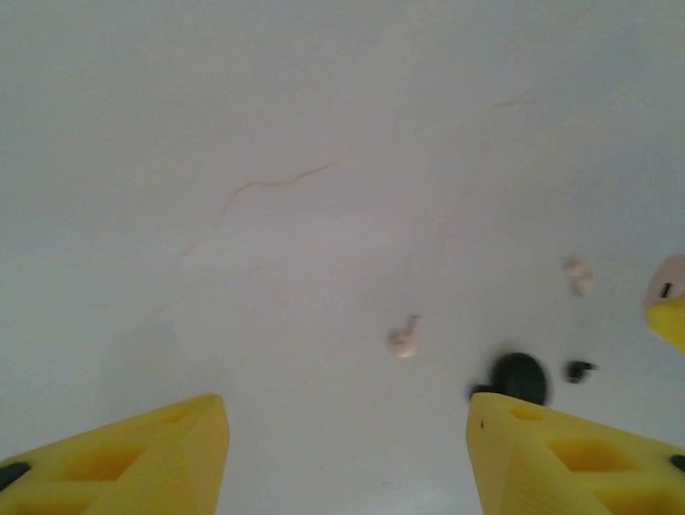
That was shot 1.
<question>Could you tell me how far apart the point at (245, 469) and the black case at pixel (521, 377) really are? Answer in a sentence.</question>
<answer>The actual distance between the point at (245, 469) and the black case at pixel (521, 377) is close to 203 mm.</answer>
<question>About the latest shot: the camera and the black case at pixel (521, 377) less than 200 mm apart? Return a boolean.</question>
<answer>False</answer>
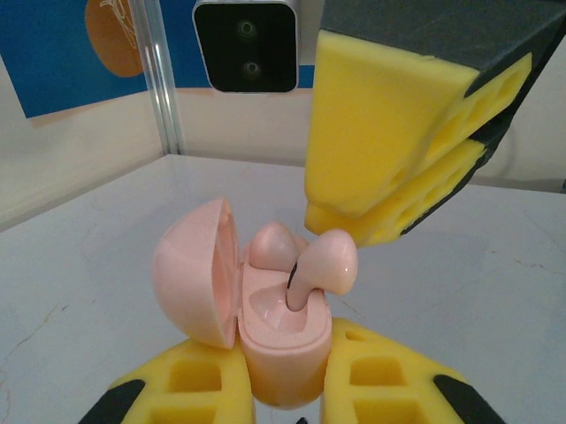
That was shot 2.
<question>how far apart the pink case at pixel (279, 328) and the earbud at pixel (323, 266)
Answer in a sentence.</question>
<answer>The Euclidean distance from the pink case at pixel (279, 328) to the earbud at pixel (323, 266) measures 16 mm.</answer>
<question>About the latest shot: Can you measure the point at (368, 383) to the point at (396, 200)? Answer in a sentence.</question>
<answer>In the real scene, the point at (368, 383) and the point at (396, 200) are separated by 46 mm, point to point.</answer>
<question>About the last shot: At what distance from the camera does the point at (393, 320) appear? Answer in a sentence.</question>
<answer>Measured from the camera, the point at (393, 320) is 287 mm away.</answer>
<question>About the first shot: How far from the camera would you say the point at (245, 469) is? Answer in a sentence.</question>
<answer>The z-distance from the camera to the point at (245, 469) is 244 mm.</answer>
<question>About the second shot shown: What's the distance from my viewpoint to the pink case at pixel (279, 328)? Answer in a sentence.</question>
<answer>Seen from the camera, the pink case at pixel (279, 328) lies at a depth of 75 mm.</answer>
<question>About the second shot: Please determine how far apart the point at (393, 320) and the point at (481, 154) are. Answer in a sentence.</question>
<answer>The actual distance between the point at (393, 320) and the point at (481, 154) is close to 206 mm.</answer>
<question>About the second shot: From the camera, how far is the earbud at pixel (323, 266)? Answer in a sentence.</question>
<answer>Along the camera's viewing axis, the earbud at pixel (323, 266) is 76 mm out.</answer>
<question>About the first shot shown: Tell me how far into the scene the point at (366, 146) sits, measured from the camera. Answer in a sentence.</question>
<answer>Relative to the camera, the point at (366, 146) sits at a depth of 318 mm.</answer>
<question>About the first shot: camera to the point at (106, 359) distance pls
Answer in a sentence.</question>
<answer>From the lens, the point at (106, 359) is about 226 mm away.</answer>
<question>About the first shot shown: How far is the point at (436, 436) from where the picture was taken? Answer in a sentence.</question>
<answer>The point at (436, 436) has a depth from the camera of 299 mm.</answer>
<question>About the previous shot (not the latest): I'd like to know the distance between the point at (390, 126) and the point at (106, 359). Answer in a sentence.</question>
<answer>The actual distance between the point at (390, 126) and the point at (106, 359) is close to 249 mm.</answer>
